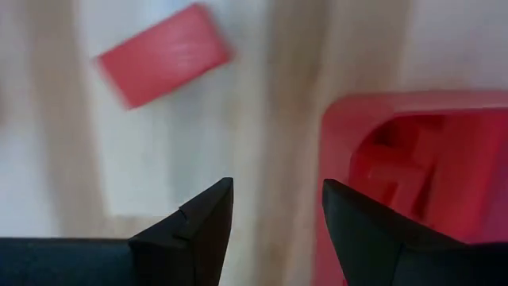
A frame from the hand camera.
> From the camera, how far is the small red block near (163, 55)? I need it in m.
About 0.123 m.
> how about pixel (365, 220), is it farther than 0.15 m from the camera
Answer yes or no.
No.
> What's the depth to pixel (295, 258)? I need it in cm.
About 20.4 cm.
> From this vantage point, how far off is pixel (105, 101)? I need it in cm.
About 14.5 cm.
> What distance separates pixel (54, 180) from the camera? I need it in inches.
About 6.4 in.
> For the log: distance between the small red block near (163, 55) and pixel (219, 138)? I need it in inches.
About 2.2 in.
